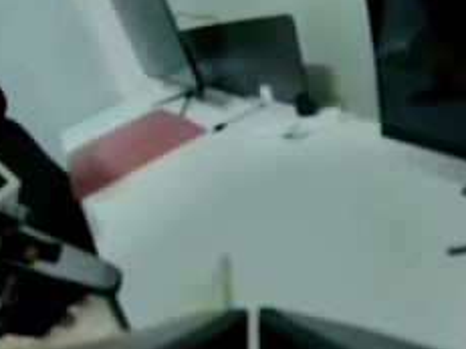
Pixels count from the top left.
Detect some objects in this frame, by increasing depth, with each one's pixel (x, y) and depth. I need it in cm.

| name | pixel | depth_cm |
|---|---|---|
| red desk mat | [118, 154] | 86.3 |
| small black monitor | [239, 57] | 89.0 |

